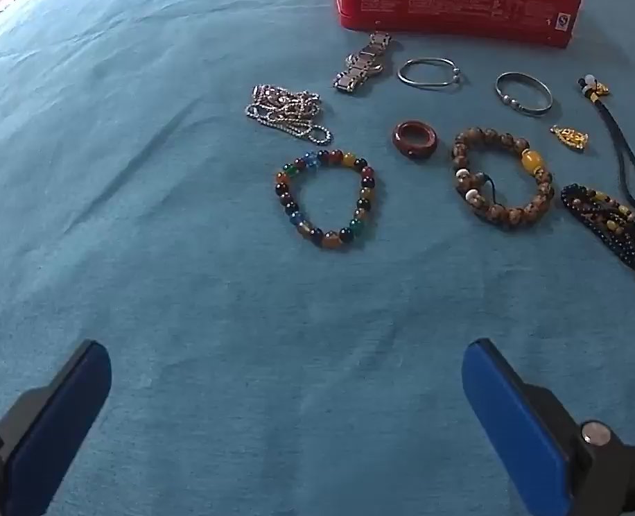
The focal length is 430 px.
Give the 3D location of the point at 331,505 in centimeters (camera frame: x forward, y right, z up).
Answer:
(15.1, 0.7, -10.0)

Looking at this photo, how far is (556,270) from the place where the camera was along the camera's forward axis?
0.210m

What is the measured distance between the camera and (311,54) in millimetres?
325

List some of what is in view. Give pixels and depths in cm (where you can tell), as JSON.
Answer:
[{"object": "brown bead bracelet", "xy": [501, 177]}, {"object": "blue cloth", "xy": [77, 188], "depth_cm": 24.7}, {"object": "wooden ring", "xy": [414, 139]}, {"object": "multicoloured bead bracelet", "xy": [326, 200]}, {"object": "dark bead necklace", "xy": [615, 224]}, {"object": "silver chain", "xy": [285, 113]}]

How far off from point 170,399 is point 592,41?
52.5 centimetres

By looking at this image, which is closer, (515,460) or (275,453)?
(515,460)

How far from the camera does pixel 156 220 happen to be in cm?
23.1

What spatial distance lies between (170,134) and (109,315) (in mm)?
136

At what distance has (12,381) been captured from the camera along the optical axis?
175 mm

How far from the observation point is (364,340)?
192mm

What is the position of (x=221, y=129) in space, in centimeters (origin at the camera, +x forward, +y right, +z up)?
(27.2, -6.4, 8.6)

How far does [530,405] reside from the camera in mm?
81

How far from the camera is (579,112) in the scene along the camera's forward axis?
28.8 centimetres

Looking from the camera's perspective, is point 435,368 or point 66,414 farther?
point 435,368

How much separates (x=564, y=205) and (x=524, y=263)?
59mm

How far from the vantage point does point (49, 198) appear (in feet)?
0.800

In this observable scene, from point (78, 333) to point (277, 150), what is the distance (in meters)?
0.160

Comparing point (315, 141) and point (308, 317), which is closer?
point (308, 317)
